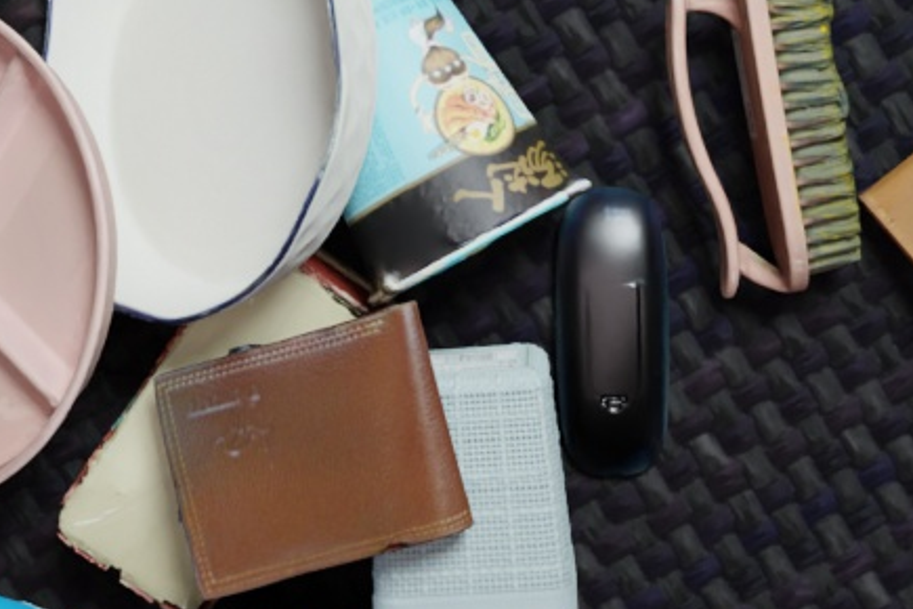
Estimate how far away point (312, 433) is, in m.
0.80
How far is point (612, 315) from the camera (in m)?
0.88
